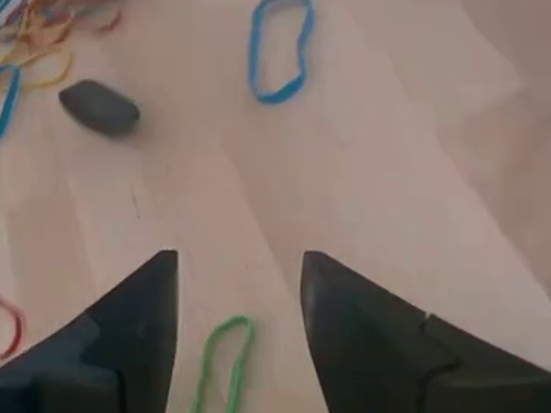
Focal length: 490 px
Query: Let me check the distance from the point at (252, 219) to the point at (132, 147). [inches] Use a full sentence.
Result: The Euclidean distance from the point at (252, 219) to the point at (132, 147) measures 3.4 in.
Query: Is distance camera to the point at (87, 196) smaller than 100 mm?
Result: No
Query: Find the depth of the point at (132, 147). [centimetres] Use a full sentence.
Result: From where the picture was taken, the point at (132, 147) is about 27.5 cm away.
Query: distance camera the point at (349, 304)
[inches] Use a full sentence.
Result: The camera is separated from the point at (349, 304) by 3.3 in.
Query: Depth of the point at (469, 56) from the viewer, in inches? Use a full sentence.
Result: Along the camera's viewing axis, the point at (469, 56) is 10.0 in out.
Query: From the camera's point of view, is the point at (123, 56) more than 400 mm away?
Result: No
